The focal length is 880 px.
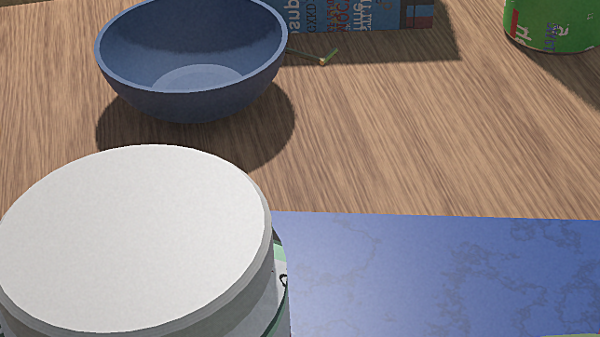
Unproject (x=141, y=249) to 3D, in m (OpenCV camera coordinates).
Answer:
(-0.044, 0.022, 0.241)

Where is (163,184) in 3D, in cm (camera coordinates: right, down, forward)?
(-4.1, 0.5, 26.2)

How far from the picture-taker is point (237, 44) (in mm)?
531

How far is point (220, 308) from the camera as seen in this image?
0.226 meters

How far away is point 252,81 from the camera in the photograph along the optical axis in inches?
18.14

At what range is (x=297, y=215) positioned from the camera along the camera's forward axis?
434 mm

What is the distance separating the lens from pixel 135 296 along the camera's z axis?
22.8cm

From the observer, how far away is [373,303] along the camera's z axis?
389 mm

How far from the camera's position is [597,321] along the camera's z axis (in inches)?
14.82

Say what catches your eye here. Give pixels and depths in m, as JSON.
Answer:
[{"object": "bowl", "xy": [192, 54], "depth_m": 0.536}, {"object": "hex key", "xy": [312, 57], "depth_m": 0.538}, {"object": "jar", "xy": [143, 279], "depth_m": 0.232}]

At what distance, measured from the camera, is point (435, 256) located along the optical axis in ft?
1.343

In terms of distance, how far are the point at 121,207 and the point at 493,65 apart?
1.088ft
